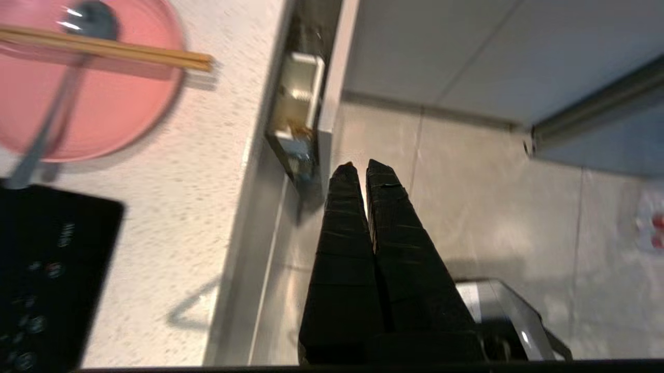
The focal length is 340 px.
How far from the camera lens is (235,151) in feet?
1.08

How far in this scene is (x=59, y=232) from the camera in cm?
30.8

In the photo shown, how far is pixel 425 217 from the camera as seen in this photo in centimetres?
110.6

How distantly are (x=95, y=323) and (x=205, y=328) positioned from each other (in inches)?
3.78

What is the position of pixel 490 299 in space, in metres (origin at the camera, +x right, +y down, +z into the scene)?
(0.428, 0.284, 0.886)

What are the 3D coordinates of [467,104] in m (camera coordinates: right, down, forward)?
(0.397, -0.247, 0.964)

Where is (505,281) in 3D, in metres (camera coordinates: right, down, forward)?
(0.576, 0.293, 1.098)

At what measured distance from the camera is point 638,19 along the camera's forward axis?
1.930 ft

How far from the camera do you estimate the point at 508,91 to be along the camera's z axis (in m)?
0.87

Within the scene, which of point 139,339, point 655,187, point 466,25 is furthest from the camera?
point 655,187

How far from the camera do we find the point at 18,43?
330 mm

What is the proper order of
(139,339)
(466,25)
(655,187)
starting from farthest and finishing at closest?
(655,187)
(466,25)
(139,339)

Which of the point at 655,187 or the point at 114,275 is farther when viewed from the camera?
the point at 655,187

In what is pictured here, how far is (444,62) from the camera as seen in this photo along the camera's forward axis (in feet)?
2.59

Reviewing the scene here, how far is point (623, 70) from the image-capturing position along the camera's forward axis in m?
0.72

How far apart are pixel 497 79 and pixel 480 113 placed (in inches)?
7.44

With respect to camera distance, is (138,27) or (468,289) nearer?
(138,27)

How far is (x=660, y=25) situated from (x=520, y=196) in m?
0.60

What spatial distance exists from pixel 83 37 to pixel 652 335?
5.292 ft

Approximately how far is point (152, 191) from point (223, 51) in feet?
0.52

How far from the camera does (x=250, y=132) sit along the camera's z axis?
334 millimetres

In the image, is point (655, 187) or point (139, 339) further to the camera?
point (655, 187)

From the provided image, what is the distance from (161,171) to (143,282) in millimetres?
104
